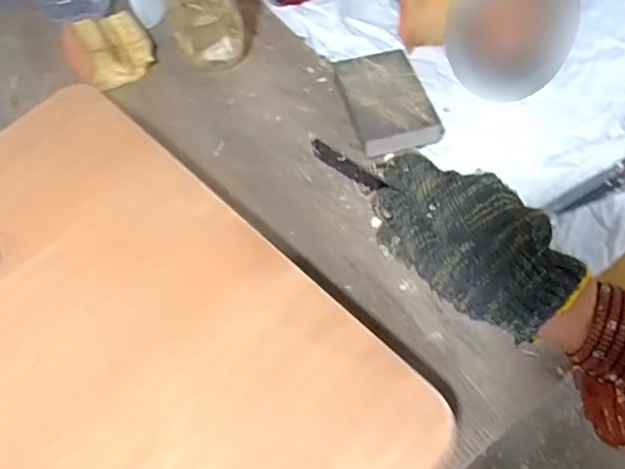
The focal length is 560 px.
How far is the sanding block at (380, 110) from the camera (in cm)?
49.9
